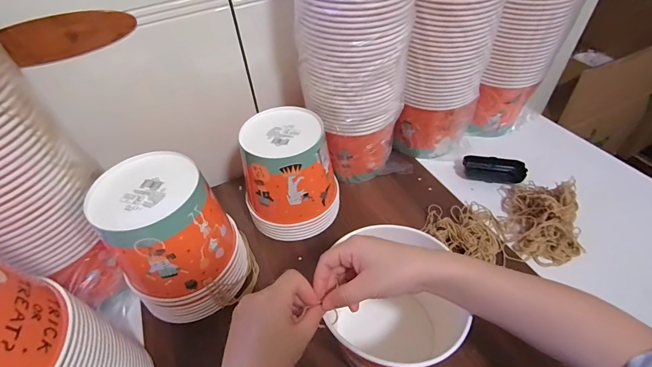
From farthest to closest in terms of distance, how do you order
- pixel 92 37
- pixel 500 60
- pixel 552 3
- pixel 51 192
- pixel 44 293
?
pixel 500 60
pixel 552 3
pixel 92 37
pixel 51 192
pixel 44 293

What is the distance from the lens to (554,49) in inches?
23.49

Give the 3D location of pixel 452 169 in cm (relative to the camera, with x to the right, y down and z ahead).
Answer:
(25.7, -2.8, 66.7)

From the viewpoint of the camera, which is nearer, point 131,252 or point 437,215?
point 131,252

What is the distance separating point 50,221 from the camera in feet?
1.237

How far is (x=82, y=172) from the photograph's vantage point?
403 millimetres

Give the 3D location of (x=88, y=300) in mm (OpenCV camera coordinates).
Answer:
(-314, 155, 436)

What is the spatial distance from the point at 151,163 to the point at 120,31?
18.9 centimetres

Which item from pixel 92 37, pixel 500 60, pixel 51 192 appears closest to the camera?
pixel 51 192

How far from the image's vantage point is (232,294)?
492 millimetres

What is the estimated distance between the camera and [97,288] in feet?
1.475

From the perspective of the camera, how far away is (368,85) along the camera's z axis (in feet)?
1.560

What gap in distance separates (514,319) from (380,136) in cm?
35.7

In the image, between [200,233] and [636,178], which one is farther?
[636,178]

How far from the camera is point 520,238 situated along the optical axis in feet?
1.766

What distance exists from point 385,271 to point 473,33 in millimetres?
400

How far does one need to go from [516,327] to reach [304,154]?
1.048 feet

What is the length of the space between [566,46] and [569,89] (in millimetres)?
164

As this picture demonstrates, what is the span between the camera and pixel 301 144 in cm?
49.1

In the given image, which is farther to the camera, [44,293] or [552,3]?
[552,3]

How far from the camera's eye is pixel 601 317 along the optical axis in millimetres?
300

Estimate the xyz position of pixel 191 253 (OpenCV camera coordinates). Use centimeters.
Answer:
(-16.4, 8.6, 40.2)

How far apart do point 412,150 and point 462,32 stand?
0.251 metres
